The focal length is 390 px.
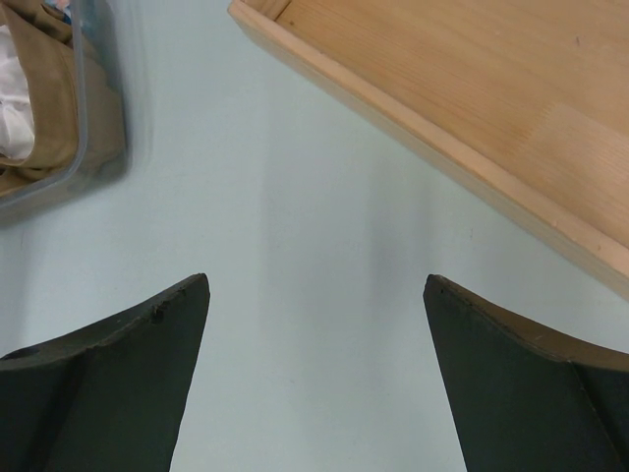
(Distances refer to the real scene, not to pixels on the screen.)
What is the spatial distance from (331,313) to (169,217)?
0.216m

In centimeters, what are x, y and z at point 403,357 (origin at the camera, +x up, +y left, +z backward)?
(-10.0, -7.1, -32.0)

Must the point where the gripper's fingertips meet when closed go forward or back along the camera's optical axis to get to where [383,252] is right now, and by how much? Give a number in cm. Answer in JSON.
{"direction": "forward", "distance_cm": 19.0}

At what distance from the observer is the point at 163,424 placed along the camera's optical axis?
107 mm

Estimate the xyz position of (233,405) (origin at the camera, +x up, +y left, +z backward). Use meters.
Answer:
(-0.161, 0.082, -0.367)

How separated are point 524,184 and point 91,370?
271mm

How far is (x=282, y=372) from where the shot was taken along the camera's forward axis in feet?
1.164

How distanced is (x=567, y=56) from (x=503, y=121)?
0.070 m

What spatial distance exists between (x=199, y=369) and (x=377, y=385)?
0.595 ft

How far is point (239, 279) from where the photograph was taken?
1.265 ft

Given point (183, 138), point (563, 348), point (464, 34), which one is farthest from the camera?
point (183, 138)

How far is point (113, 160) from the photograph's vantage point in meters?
0.471

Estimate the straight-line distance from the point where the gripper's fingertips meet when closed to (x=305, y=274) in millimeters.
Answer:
213

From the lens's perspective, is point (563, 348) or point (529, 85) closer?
point (563, 348)

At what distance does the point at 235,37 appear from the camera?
0.437 m

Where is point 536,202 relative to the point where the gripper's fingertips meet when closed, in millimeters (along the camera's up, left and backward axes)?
(41, -148, -108)

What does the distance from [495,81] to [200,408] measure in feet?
1.341

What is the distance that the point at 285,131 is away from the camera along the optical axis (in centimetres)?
39.4

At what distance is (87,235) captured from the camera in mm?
468

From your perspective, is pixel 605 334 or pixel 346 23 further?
pixel 346 23

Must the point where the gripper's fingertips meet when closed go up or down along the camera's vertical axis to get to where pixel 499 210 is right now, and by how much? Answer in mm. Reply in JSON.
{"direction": "up", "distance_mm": 39}

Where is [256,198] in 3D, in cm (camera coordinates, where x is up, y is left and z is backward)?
(4.1, 6.4, -39.3)

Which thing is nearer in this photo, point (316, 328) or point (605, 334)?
point (605, 334)

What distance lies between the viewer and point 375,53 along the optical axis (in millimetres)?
368

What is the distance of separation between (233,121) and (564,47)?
31.5cm

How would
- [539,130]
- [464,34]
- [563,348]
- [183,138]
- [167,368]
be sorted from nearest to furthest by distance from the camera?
[563,348], [167,368], [539,130], [464,34], [183,138]

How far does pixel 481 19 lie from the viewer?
0.338 m
